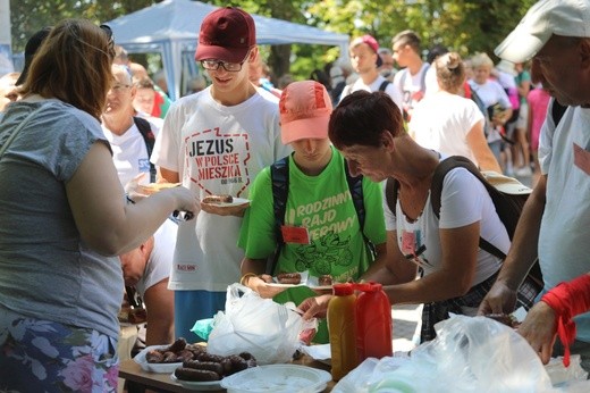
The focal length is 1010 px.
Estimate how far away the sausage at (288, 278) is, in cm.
406.2
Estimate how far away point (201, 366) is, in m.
3.352
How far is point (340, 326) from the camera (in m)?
3.266
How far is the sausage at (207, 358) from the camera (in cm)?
342.6
